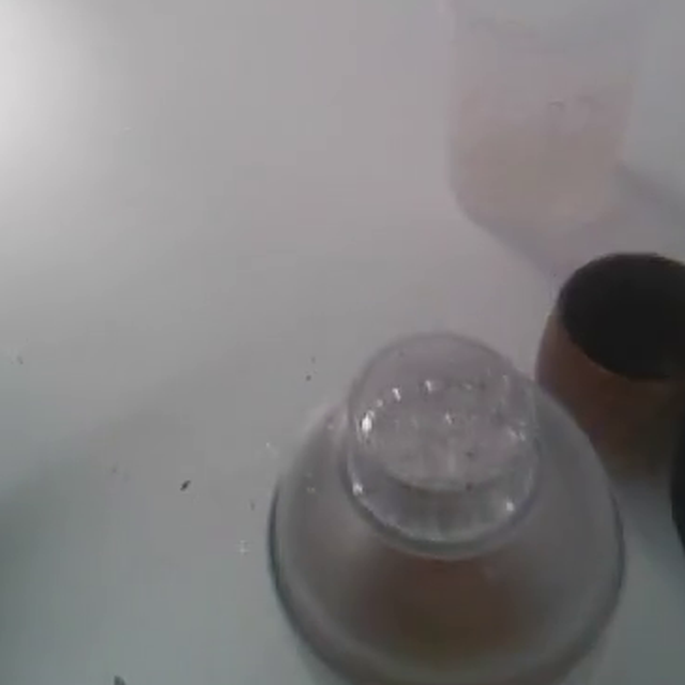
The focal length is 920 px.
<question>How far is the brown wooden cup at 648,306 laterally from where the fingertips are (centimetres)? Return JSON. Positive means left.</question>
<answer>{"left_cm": -14.7}</answer>
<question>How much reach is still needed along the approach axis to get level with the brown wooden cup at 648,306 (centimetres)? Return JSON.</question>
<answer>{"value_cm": 24.4}</answer>
